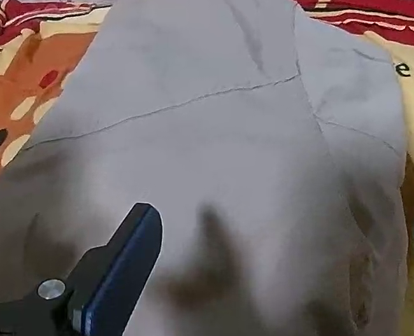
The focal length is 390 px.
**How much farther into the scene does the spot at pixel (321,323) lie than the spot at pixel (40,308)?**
36 millimeters

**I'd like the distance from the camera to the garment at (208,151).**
166 millimeters

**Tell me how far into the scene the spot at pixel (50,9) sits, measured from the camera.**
521 millimeters

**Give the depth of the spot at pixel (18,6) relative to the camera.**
544 millimeters

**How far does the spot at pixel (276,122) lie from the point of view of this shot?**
163 millimeters

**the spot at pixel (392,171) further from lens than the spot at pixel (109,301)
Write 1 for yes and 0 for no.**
1

